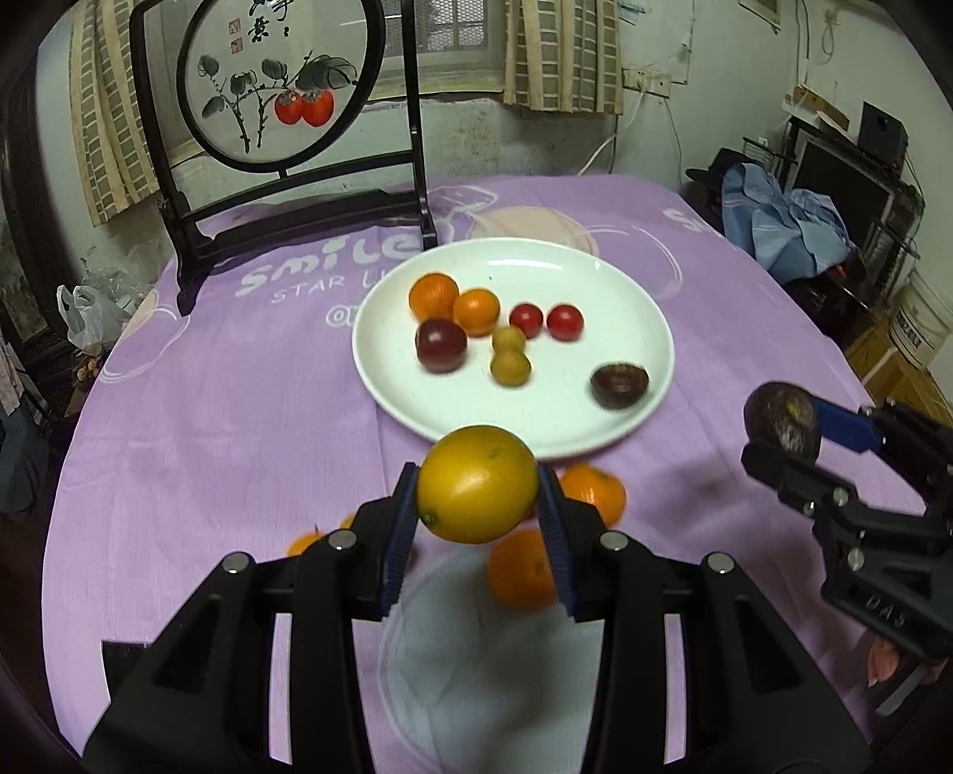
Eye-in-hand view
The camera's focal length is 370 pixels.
A grasp on the yellow fruit at 477,479 requires a jaw opening of about 36 millimeters.
The red tomato at 564,321 measures 30 millimeters across.
The straight-line distance between the red tomato at 564,321 and the white plate at 554,412 is 78 millimeters.
